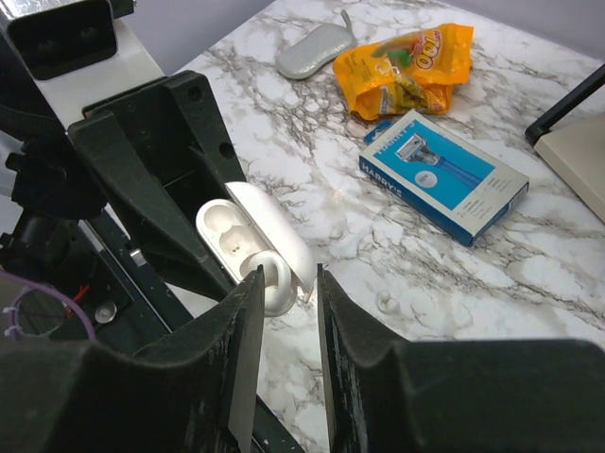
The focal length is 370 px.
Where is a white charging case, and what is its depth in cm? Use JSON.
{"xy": [242, 228], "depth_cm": 18.5}
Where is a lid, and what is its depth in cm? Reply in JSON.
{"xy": [257, 205], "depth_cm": 17.3}
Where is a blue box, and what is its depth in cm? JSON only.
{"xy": [446, 178], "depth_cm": 48.4}
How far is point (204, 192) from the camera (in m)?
0.229
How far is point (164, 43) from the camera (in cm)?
71.4
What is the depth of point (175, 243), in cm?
18.3
